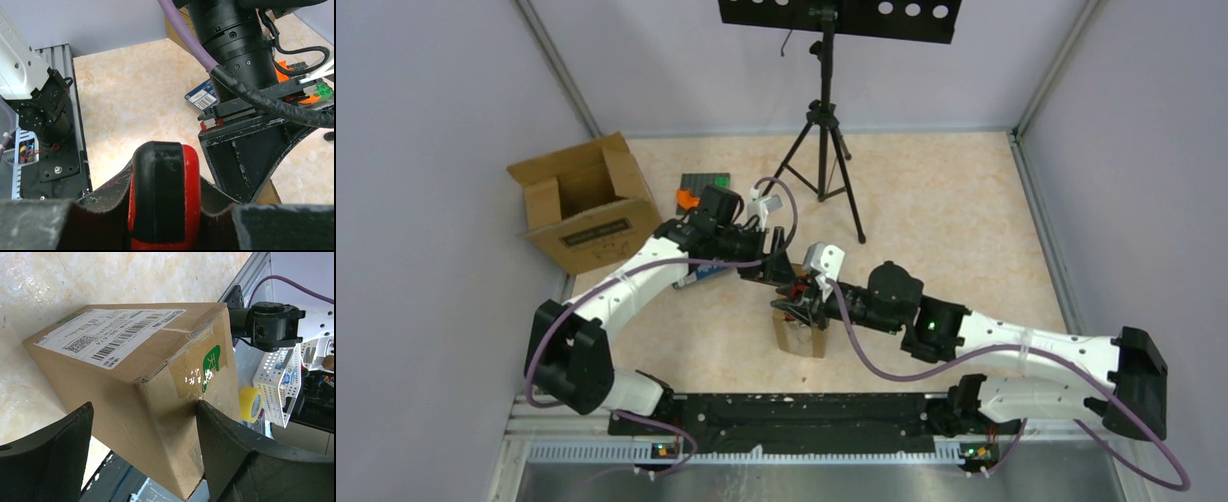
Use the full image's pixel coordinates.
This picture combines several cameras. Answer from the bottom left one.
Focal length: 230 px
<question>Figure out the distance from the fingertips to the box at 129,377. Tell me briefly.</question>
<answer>From the end effector fingertips to the box at 129,377 it is 37 mm.</answer>
